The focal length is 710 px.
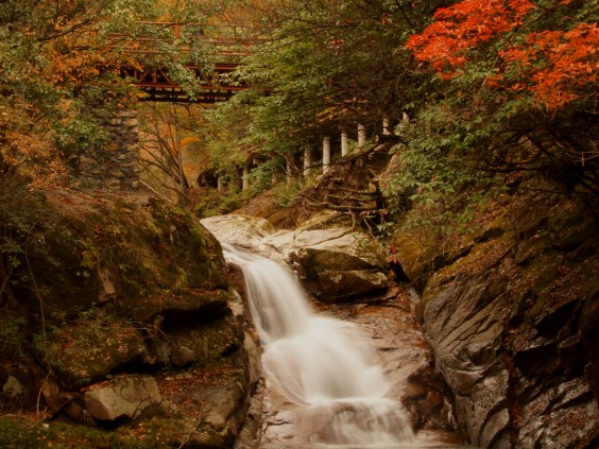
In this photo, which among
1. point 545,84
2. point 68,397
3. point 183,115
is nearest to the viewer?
point 545,84

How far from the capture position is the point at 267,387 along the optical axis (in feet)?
43.4

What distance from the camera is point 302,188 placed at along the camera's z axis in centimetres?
2206

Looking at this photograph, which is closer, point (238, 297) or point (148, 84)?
point (238, 297)

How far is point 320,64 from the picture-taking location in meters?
13.9

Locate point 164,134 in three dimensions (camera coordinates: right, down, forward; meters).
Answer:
(-6.67, -4.45, 34.68)

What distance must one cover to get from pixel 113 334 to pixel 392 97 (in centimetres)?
672

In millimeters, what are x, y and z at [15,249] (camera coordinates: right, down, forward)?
(-4545, 407, 11221)

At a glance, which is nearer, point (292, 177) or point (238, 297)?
point (238, 297)

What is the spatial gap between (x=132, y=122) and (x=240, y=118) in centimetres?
360

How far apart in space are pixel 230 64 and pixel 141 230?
935 centimetres

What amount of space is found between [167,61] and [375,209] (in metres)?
6.58

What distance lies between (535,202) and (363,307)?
475cm

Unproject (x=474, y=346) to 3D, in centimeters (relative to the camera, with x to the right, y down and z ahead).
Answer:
(290, 202, 1190)

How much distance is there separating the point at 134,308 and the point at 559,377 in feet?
23.3

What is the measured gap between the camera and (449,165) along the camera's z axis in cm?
957

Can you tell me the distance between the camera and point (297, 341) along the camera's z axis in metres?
14.8

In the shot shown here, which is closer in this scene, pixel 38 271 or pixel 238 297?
pixel 38 271

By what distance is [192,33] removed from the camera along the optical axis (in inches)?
627

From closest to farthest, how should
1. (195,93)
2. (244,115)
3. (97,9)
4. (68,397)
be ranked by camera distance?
1. (68,397)
2. (97,9)
3. (195,93)
4. (244,115)

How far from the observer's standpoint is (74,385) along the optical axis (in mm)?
11163

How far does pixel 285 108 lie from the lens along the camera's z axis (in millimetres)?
14638

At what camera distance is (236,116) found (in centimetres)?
1914
